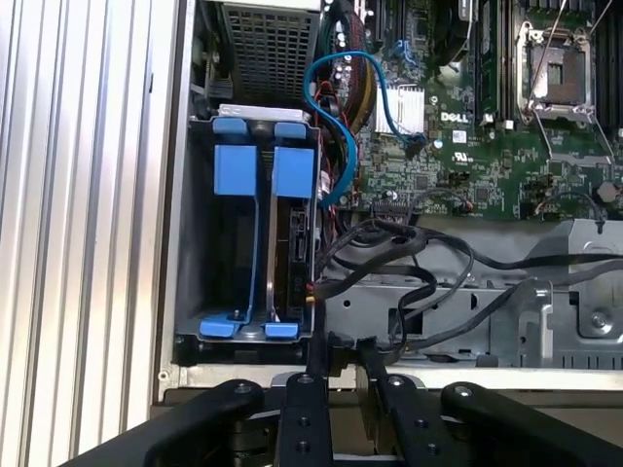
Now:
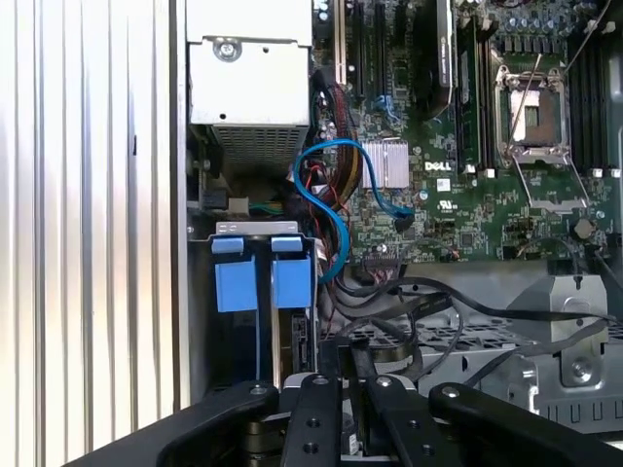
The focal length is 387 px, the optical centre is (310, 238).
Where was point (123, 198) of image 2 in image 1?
[135, 130]
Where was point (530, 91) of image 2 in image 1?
[553, 49]
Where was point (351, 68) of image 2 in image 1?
[370, 13]
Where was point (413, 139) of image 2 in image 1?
[430, 88]
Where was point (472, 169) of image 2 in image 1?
[490, 119]
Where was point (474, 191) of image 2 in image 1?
[491, 145]
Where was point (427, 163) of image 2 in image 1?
[444, 114]
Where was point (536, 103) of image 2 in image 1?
[560, 61]
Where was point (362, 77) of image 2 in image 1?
[381, 21]
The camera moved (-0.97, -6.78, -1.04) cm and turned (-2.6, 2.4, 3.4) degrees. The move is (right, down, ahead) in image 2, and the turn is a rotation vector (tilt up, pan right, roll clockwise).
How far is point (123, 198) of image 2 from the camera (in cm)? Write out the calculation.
Same point in image 1: (135, 130)
Lens distortion: small
With the camera's turn undone = (135, 130) rotated by (2.6, -2.4, -3.4) degrees = (106, 120)
Parallax in y = 120 - 198 = -78 px
Pixels from centre = 120 - 238 = -118 px
Depth = (focal length * move down - pixels from centre * move ahead) / parallax = (387 * (-6.78) - (-118) * (-1.04)) / (-78) = (-2623.86 - 122.72) / (-78) = -2746.58 / (-78) = 35.2 cm
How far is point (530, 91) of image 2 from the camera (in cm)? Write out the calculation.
Same point in image 1: (553, 49)
Lens distortion: small
With the camera's turn undone = (553, 49) rotated by (2.6, -2.4, -3.4) degrees = (524, 18)
Parallax in y = 18 - 91 = -73 px
Pixels from centre = 18 - 238 = -220 px
Depth = (focal length * move down - pixels from centre * move ahead) / parallax = (387 * (-6.78) - (-220) * (-1.04)) / (-73) = (-2623.86 - 228.8) / (-73) = -2852.66 / (-73) = 39.1 cm
